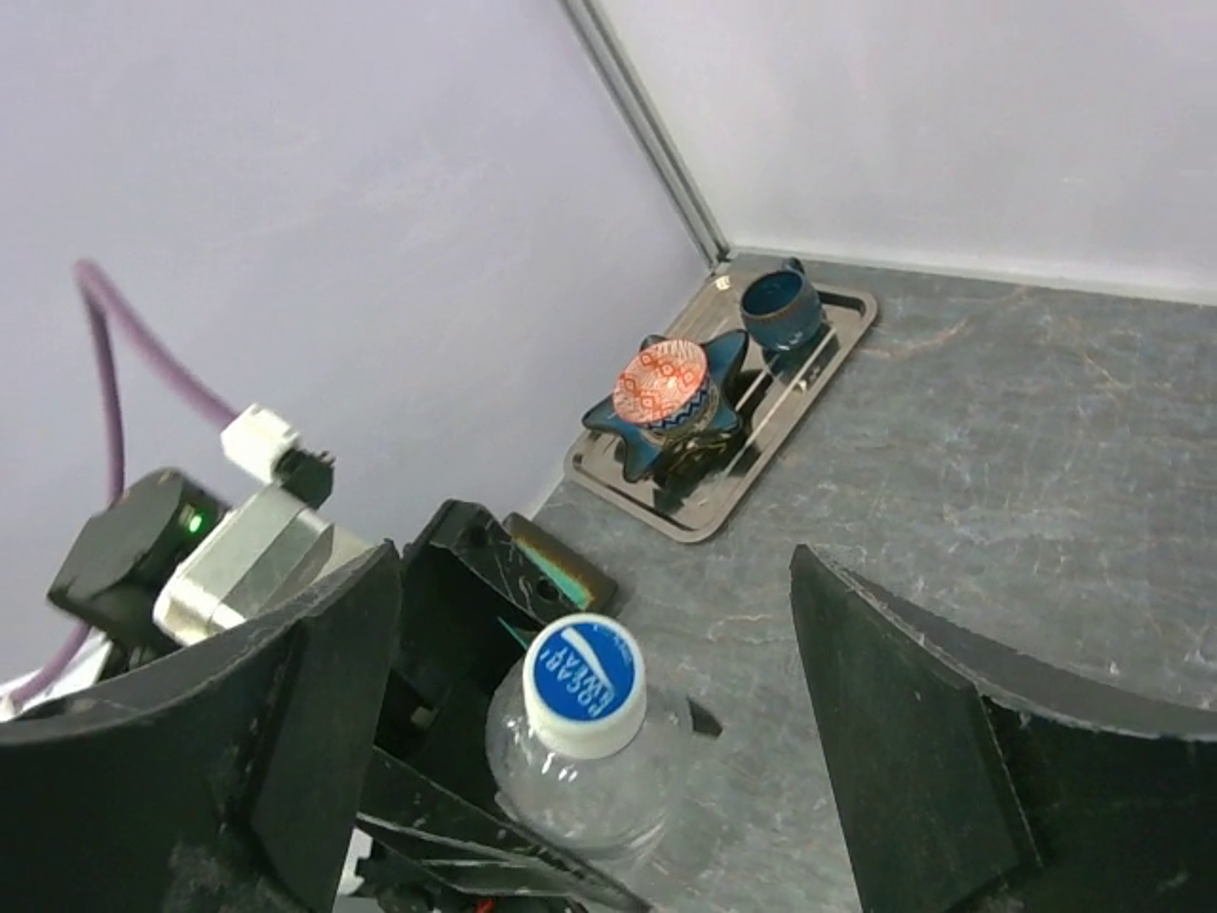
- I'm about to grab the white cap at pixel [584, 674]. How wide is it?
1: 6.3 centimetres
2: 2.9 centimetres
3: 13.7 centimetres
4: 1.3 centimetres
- 2
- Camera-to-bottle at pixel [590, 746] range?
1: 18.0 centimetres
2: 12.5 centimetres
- 1
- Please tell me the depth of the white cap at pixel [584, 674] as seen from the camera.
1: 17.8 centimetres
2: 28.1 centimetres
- 1
